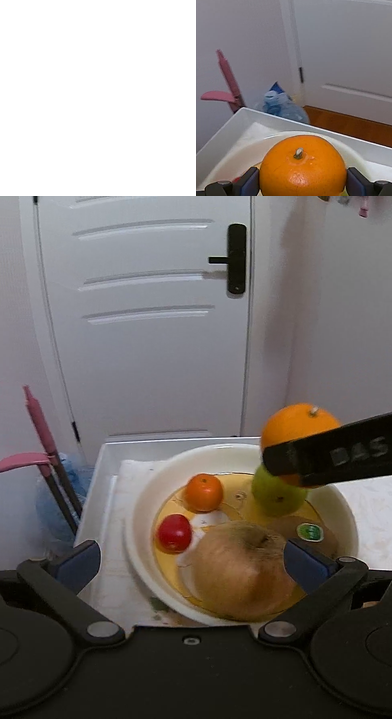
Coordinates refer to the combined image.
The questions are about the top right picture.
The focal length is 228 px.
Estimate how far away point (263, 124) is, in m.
0.338
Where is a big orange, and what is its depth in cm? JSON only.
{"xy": [302, 176], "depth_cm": 11.8}
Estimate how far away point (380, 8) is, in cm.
90.8
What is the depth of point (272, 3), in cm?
104.2
